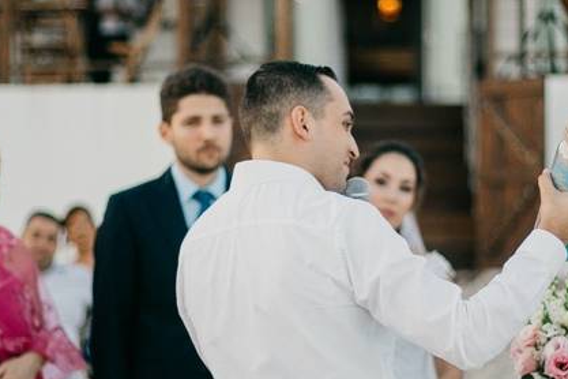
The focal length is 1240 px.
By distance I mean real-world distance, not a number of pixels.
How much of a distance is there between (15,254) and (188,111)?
820 mm

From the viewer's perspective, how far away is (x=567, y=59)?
1167 centimetres

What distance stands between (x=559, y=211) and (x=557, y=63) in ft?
33.6

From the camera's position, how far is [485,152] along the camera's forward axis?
11581 millimetres

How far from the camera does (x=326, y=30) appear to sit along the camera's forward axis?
1725cm

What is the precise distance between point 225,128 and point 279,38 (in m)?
7.72

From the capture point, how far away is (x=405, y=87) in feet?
99.7

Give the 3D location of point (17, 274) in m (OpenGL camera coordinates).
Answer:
(-0.91, -0.29, -4.27)

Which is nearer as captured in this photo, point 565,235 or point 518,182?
point 565,235

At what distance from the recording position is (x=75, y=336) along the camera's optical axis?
8146mm

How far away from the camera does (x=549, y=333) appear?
11.0ft

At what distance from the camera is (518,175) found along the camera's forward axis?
11.1 metres

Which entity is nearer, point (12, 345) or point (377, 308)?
point (377, 308)

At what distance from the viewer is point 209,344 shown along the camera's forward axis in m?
2.63

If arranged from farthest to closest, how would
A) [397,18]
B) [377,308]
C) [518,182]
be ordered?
1. [397,18]
2. [518,182]
3. [377,308]

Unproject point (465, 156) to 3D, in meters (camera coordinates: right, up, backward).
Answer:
(1.92, 0.35, -13.12)

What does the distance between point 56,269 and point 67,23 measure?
12.7 ft

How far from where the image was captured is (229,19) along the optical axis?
1460 centimetres

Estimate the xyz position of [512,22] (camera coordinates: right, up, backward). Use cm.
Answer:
(274, 200, -1481)

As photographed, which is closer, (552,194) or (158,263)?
(552,194)

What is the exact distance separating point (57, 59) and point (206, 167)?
9031mm

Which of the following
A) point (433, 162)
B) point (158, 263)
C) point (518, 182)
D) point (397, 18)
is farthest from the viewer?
point (397, 18)

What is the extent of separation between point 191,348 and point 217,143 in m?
0.67
